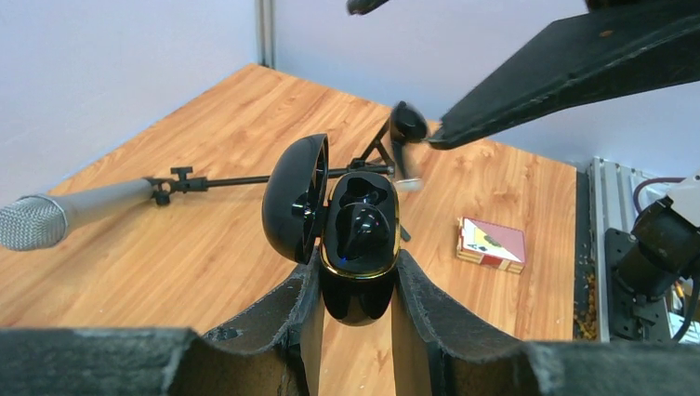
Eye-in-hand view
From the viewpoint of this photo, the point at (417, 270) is 12 cm away.
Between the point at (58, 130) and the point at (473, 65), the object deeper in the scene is the point at (473, 65).
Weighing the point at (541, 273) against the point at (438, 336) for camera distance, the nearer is the point at (438, 336).
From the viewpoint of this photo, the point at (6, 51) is 47 cm away.
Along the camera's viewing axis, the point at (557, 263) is 56 cm out.
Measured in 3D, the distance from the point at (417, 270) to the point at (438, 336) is 5 cm.
